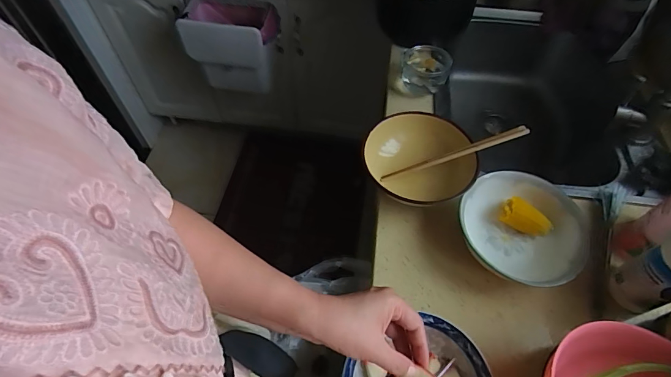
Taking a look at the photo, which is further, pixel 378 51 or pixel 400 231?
pixel 378 51

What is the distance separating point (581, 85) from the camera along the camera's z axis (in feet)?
2.804

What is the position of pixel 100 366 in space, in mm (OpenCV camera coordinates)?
(-108, 81, 170)

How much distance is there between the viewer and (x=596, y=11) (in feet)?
2.560

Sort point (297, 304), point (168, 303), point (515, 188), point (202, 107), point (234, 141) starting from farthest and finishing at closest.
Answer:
1. point (234, 141)
2. point (202, 107)
3. point (515, 188)
4. point (297, 304)
5. point (168, 303)

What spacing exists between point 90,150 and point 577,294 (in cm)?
60.3

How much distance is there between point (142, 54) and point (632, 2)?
4.499 feet

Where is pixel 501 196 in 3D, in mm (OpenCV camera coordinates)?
(257, 13, 577)

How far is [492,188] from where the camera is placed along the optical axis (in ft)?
1.891

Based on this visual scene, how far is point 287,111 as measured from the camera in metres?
1.395

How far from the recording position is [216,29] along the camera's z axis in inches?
40.60

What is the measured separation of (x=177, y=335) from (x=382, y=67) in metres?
1.048

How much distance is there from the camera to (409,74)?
73.3 centimetres

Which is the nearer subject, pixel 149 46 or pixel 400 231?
pixel 400 231

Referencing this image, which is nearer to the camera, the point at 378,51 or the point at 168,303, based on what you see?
the point at 168,303

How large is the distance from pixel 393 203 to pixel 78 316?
1.581 ft

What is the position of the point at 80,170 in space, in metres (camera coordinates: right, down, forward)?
(-0.139, -0.010, 0.202)

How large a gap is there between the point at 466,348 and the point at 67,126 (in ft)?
1.481

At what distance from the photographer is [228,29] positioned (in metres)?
1.029

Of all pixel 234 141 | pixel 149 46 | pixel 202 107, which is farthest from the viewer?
pixel 234 141

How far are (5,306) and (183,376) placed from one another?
98mm

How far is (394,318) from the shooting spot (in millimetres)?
364

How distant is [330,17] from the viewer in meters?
1.075
